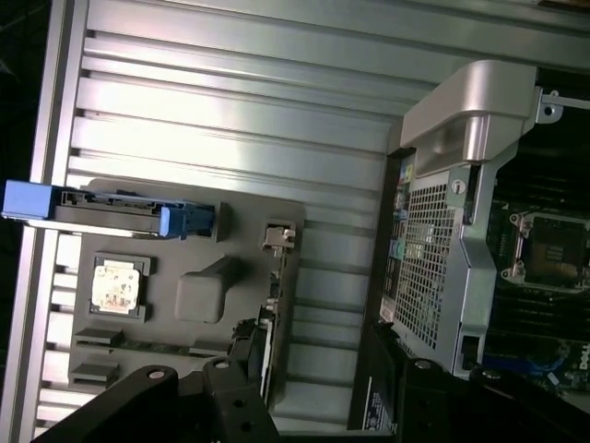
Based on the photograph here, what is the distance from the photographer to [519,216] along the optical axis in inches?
14.03

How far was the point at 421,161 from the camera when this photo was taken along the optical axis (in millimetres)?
309

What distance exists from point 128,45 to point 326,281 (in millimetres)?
313

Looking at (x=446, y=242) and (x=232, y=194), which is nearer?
(x=446, y=242)

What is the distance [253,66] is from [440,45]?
19.3 cm

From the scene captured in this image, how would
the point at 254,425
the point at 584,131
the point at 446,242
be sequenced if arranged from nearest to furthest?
the point at 254,425
the point at 446,242
the point at 584,131

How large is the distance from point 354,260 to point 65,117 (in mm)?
327

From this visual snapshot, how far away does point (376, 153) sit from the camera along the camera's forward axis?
0.37 metres

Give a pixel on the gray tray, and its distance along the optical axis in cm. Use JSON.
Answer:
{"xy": [199, 295], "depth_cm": 22.6}

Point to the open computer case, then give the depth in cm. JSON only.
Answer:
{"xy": [434, 250], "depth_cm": 25.4}

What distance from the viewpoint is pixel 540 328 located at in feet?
1.18

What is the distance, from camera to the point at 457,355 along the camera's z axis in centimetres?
20.7

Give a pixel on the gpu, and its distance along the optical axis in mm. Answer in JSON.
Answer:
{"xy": [273, 295], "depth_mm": 297}

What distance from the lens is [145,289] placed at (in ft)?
1.19

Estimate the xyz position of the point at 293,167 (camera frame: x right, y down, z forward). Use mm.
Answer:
(0, -59, 370)

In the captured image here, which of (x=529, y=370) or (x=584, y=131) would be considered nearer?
(x=584, y=131)

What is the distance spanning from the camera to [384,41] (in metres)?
0.37

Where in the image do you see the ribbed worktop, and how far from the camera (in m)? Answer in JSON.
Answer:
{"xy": [230, 120], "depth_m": 0.367}

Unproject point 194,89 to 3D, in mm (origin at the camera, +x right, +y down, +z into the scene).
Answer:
(-100, -139, 366)

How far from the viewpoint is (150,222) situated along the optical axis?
0.21 m

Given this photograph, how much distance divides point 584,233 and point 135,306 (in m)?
0.45

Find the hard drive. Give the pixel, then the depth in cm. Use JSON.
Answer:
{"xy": [111, 204], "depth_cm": 21.6}
